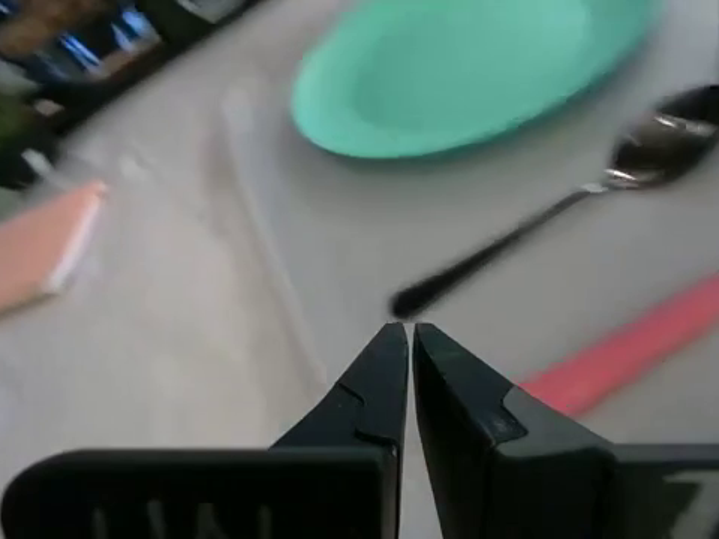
**Question:** Which of the surface at [661, 187] and the surface at [189, 333] is the camera farther from?
**Answer:** The surface at [189, 333] is further.

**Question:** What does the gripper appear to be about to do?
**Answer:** It seems to be reaching for the handle of the metal utensil, perhaps to pick it up.

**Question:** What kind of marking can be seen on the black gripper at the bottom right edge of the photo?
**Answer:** There is a pale, light-coloured marking that looks like part of a character, cut off by the edge of the photo.

**Question:** Need depth of the spot near [659, 337] from the camera. Report lengths in mm.
**Answer:** Close to 165 mm.

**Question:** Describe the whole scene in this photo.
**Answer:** A black gripper with its jaws close together points in from the bottom over a pale surface. Ahead of it are a dark, shiny spoon, a teal oval dish and a pinkish-red long object at the right. An orange-pink item with a white edge sits at the left, and the upper left corner shows a dark, cluttered background.

